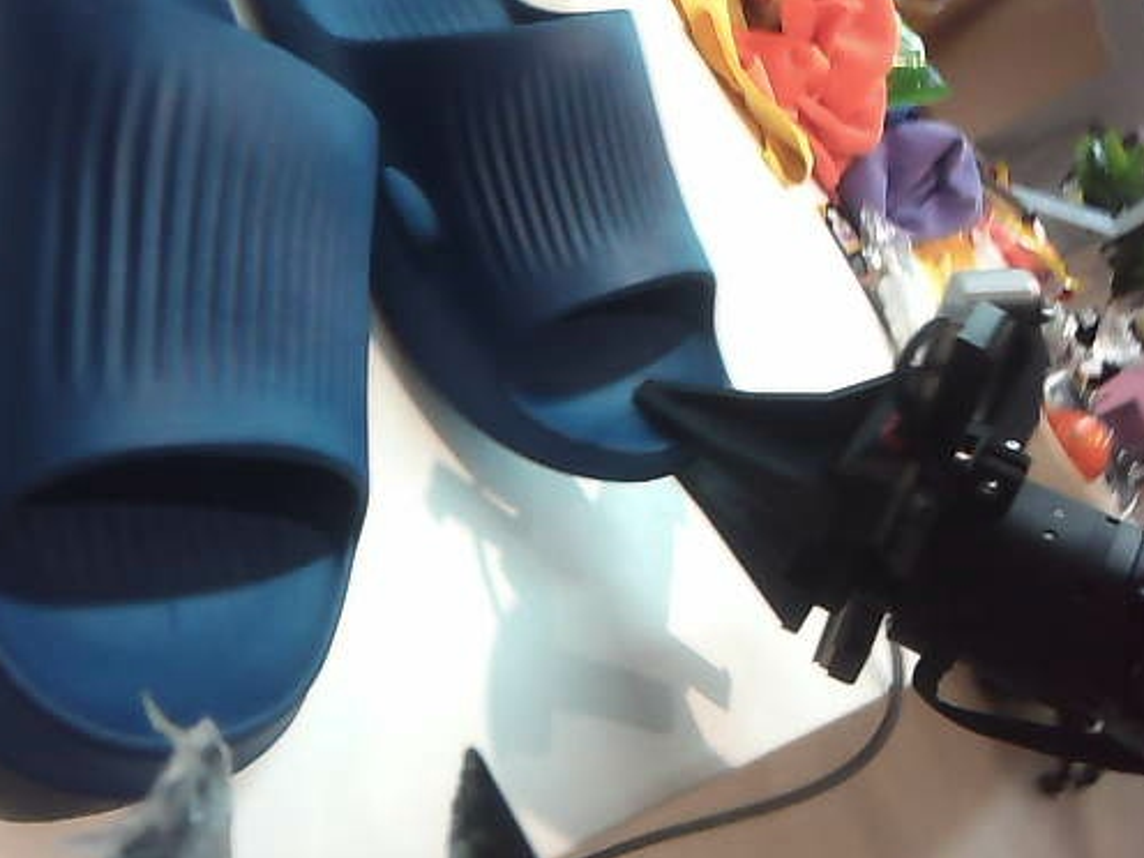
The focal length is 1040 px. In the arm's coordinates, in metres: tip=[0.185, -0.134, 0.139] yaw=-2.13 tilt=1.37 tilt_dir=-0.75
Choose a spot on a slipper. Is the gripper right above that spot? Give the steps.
Slipper: pixel (116, 374)
Spot straight below the gripper: below the image
Error right in the image: about -0.009 m
Error up in the image: about 0.092 m
Image right, in the arm's axes = (cos(yaw), sin(yaw)) = (cos(-2.13), sin(-2.13)) = (-0.531, -0.848)
Image up, in the arm's axes = (-sin(yaw), cos(yaw)) = (0.848, -0.531)
Move = error right * image right + error up * image up = -0.009 * (-0.531, -0.848) + 0.092 * (0.848, -0.531) = (0.083, -0.041) m
Target = tip + move = (0.185, -0.134) + (0.083, -0.041) = (0.268, -0.175) m
Distance to move = sqrt(0.083^2 + (-0.041)^2) = 0.093 m
Lined up (within 0.02 m)? 0.093 >= 0.02, so no
